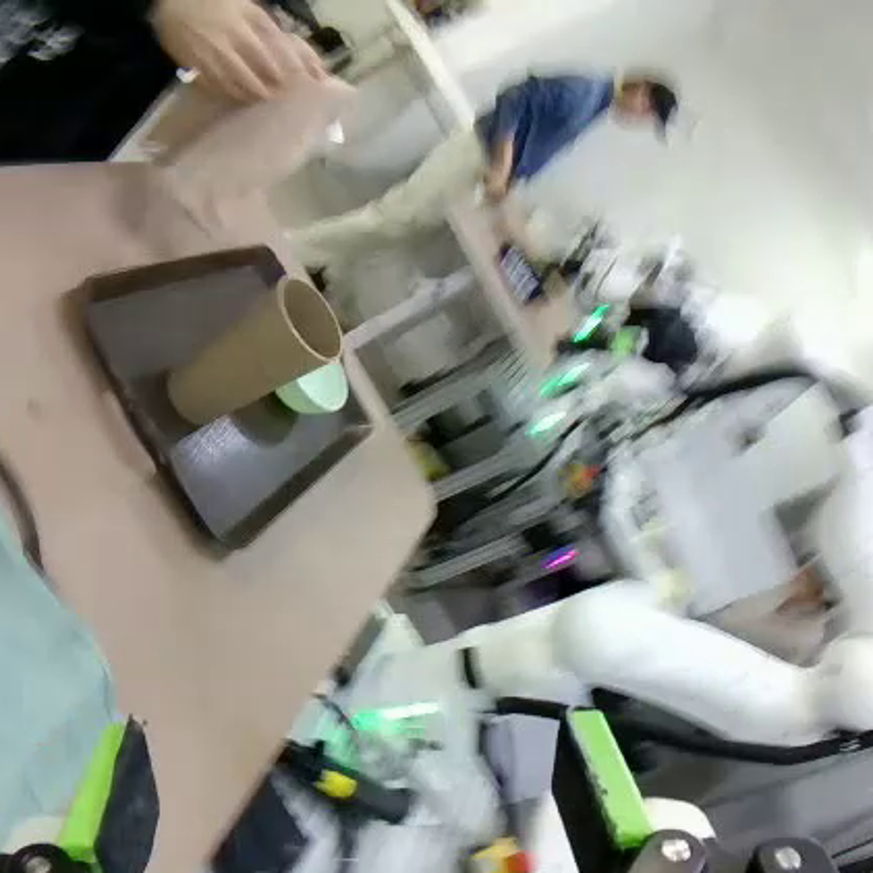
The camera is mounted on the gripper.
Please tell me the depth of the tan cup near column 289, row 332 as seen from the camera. 61.5 cm from the camera.
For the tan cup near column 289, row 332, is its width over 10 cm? no
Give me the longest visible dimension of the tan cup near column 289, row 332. It's about 17.0 cm long.
